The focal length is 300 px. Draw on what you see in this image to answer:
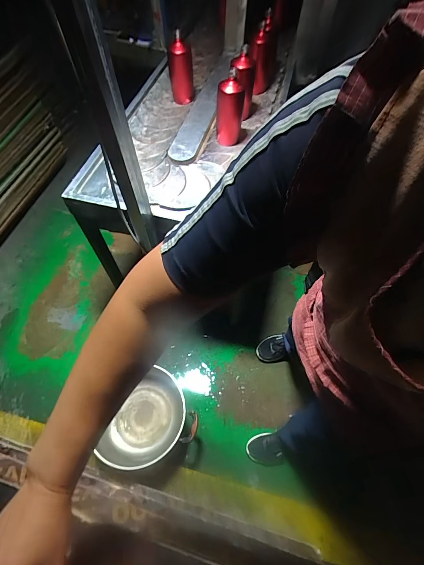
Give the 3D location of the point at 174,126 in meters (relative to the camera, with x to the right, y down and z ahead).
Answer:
(-0.129, -0.538, 1.040)

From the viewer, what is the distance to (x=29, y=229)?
1.67 meters

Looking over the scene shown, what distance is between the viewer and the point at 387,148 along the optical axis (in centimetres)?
16.5

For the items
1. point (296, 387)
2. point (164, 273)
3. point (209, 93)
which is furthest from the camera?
point (296, 387)

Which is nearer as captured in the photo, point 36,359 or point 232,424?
point 232,424

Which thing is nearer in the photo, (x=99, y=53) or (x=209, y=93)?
(x=99, y=53)

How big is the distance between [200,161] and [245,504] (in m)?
1.14

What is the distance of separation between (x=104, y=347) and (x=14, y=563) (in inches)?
7.70

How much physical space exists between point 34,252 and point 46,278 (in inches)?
8.12

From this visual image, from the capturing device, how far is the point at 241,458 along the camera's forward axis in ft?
3.71

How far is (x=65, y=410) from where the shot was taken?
0.30m

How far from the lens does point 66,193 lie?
84.5 centimetres

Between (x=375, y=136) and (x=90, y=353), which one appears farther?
(x=90, y=353)

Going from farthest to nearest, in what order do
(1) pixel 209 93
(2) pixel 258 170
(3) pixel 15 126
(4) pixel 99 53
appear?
(3) pixel 15 126
(1) pixel 209 93
(4) pixel 99 53
(2) pixel 258 170

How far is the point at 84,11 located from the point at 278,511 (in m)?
1.34

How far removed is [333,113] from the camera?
161 mm

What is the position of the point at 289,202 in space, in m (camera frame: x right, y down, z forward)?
(0.051, -0.052, 0.198)

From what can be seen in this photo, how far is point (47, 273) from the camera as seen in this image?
155.4cm

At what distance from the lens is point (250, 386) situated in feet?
4.12

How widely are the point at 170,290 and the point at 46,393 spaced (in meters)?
1.23

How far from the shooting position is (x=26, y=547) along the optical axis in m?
0.27

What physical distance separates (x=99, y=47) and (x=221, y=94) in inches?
19.52

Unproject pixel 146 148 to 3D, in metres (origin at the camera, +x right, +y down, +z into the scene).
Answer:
(-0.214, -0.440, 0.991)
